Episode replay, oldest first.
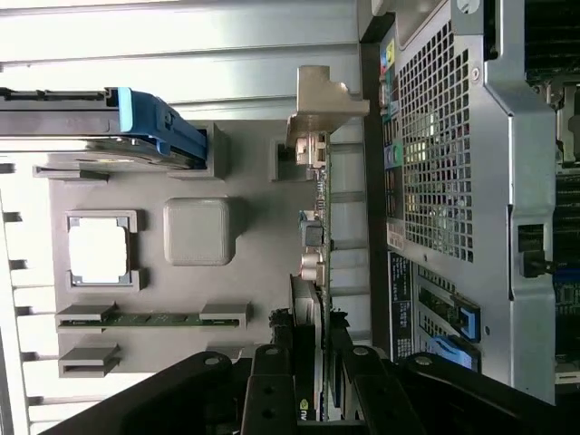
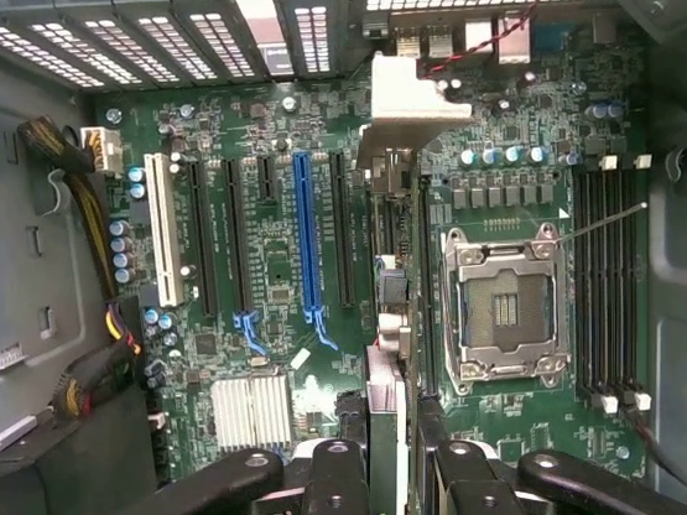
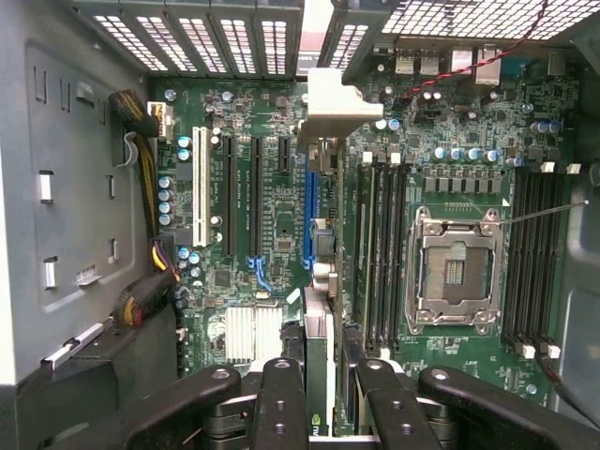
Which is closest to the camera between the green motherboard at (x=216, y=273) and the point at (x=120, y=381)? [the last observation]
the point at (x=120, y=381)
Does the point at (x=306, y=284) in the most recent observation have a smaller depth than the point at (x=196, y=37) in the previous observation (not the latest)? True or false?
false
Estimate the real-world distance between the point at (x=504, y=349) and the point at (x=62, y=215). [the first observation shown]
about 31.1 centimetres
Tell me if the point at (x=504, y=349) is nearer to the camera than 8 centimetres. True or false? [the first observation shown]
false
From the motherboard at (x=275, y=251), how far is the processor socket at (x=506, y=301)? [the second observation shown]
about 14.2 centimetres
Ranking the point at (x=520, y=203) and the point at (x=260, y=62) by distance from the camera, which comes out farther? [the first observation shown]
the point at (x=260, y=62)
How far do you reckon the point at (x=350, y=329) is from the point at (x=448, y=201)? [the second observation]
about 9.6 centimetres
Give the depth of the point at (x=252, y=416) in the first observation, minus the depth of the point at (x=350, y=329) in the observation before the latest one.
-21.9 centimetres
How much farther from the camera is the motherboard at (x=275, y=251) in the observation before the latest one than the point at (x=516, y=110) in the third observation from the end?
16.4 centimetres
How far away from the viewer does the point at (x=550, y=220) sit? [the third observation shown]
about 28.8 centimetres
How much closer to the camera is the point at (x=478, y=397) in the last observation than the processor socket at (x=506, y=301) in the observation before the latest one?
19.4 centimetres
